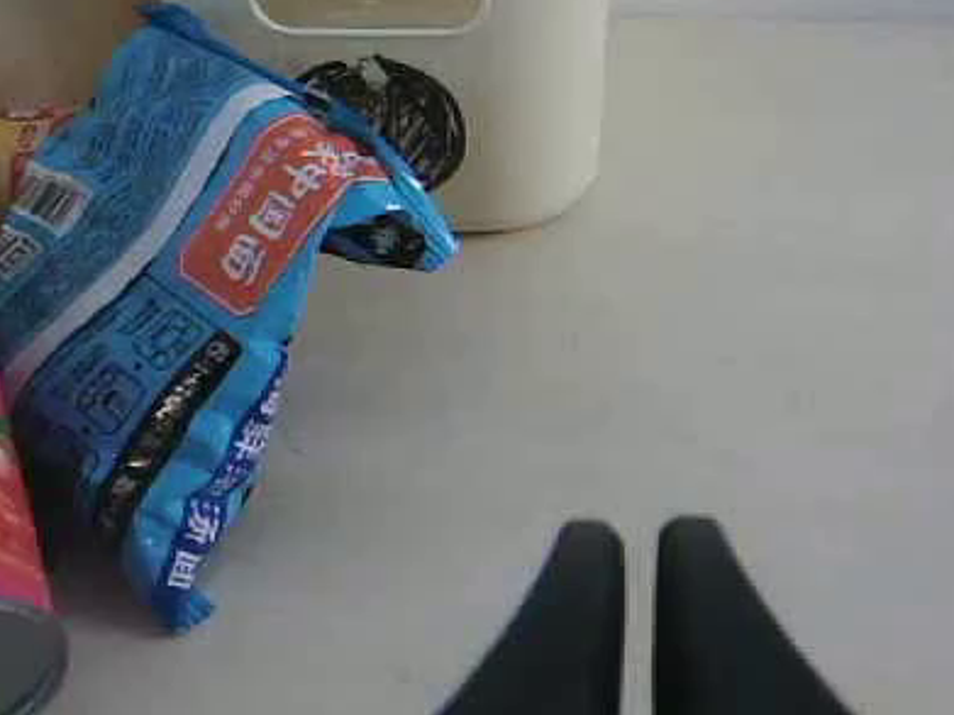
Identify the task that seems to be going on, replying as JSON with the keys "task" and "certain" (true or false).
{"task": "a gripper is over a pale surface near some packaged items, possibly to pick one up", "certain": false}

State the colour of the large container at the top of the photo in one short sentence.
The container is cream.

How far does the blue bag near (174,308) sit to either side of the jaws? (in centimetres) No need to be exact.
13 centimeters left

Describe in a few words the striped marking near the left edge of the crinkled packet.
A black-and-white barcode

